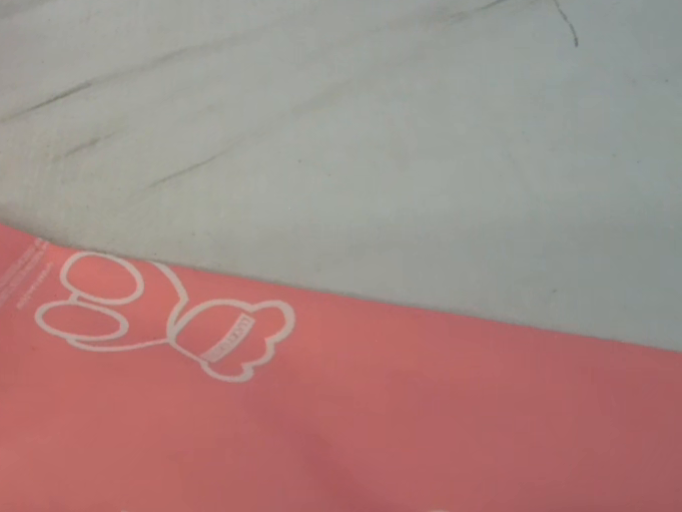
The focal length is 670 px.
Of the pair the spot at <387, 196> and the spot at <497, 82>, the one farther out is the spot at <497, 82>.
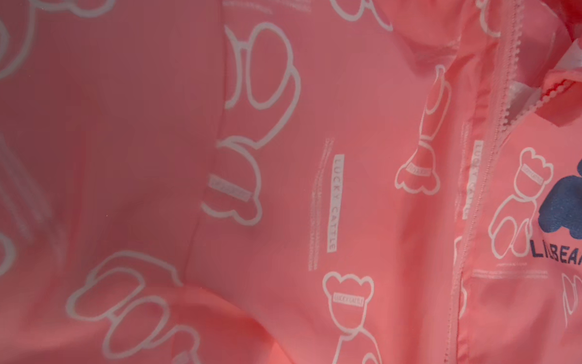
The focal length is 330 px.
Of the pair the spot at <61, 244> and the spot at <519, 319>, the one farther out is the spot at <519, 319>.
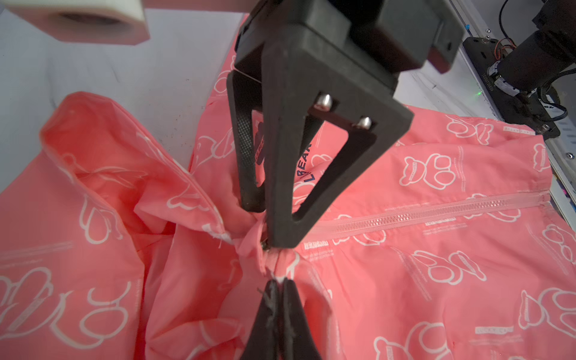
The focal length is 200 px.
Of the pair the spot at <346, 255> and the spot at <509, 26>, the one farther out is the spot at <509, 26>.
